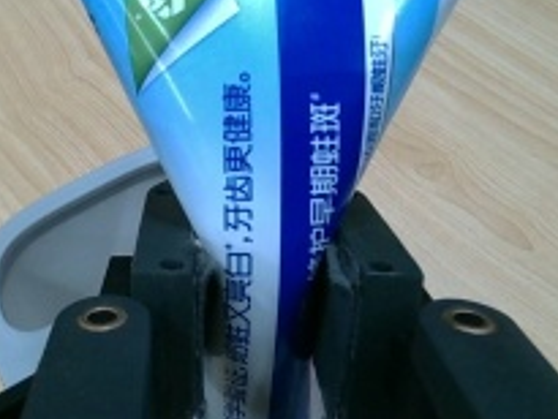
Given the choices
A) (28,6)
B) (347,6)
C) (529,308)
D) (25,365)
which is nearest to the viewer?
(347,6)

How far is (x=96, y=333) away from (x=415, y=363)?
0.038 metres

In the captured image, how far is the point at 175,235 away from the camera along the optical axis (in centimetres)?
8.2

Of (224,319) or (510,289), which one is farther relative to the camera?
(510,289)

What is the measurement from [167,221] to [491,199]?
0.239m

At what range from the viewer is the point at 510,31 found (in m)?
0.363

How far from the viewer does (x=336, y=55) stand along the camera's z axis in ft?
0.229

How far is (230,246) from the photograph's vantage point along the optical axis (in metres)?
0.079

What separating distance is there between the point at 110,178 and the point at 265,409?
86mm

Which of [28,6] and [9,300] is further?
[28,6]

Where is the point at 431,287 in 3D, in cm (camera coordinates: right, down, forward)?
(6.5, 3.4, 26.7)

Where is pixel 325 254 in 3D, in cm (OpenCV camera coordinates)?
(0.6, 0.6, 8.4)

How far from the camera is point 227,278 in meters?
0.081

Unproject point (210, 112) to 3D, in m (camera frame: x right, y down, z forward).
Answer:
(-0.008, -0.012, 0.071)

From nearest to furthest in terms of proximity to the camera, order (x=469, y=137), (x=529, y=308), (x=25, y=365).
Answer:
(x=25, y=365), (x=529, y=308), (x=469, y=137)

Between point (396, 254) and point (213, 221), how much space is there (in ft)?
0.080

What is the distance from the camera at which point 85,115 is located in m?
0.312

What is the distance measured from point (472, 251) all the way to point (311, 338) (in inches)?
8.11

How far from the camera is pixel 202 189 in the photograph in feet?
0.250

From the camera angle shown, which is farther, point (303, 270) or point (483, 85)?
point (483, 85)

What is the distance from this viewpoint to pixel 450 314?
0.249 ft

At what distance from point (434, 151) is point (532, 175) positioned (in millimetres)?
47

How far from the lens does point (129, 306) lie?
0.236ft
